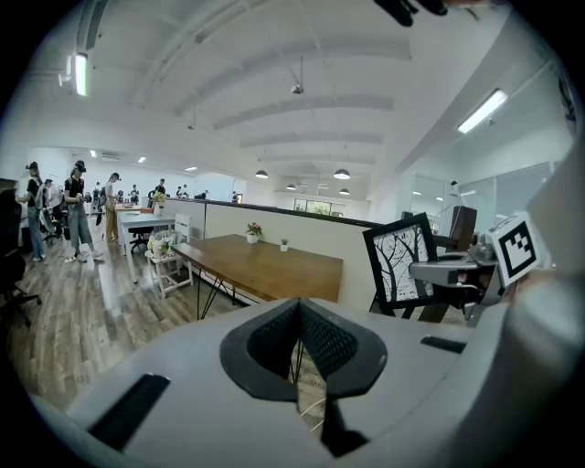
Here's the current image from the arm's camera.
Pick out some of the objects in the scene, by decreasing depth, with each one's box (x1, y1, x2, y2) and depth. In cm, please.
white chair: [145, 213, 193, 298]; 133.1 cm
potted flower: [246, 222, 262, 244]; 102.8 cm
black framed tree picture: [363, 213, 437, 316]; 20.6 cm

